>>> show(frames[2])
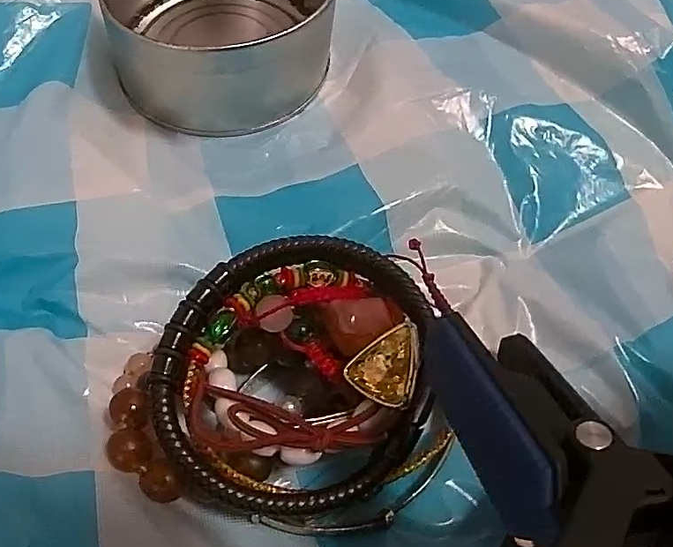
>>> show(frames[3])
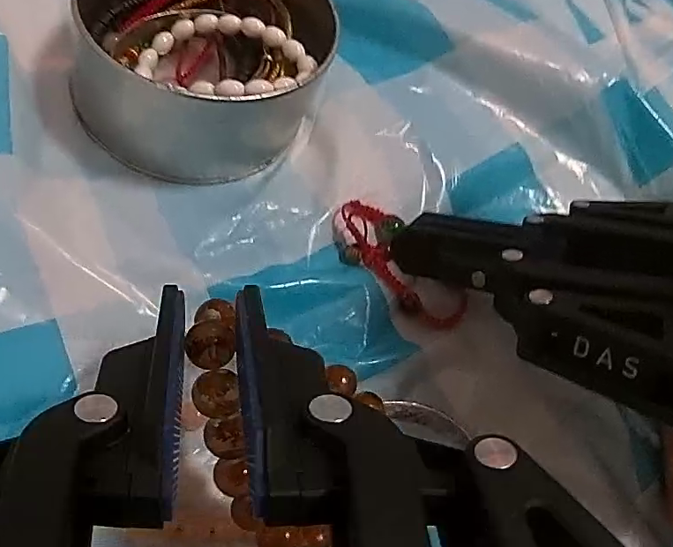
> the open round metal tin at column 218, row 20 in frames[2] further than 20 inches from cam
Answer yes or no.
No.
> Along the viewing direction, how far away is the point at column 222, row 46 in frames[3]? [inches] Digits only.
8.0
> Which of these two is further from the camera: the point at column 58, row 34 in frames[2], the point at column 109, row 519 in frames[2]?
point at column 58, row 34 in frames[2]
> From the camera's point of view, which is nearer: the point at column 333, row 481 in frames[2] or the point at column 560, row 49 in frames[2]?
point at column 333, row 481 in frames[2]
